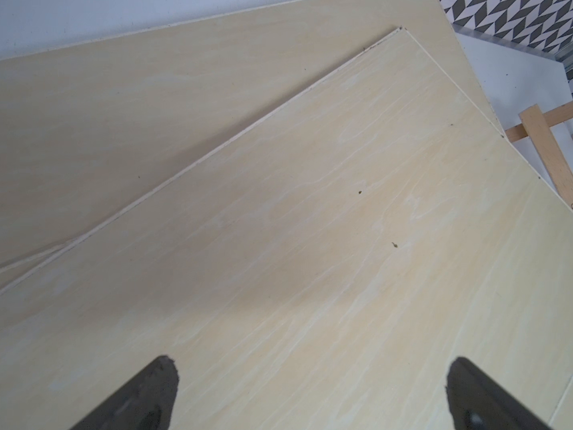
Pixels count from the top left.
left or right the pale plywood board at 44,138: left
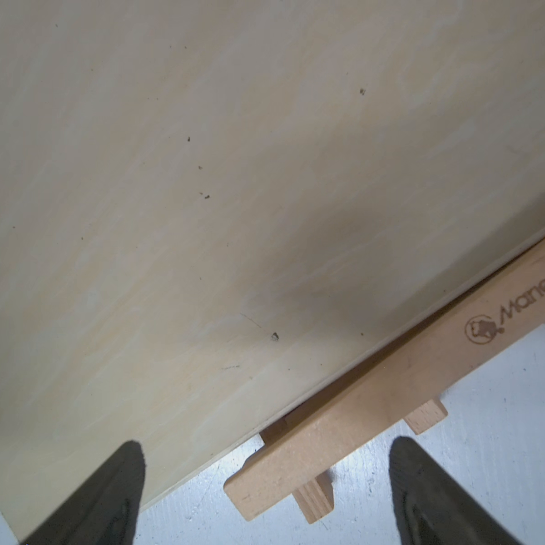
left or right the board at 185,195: left
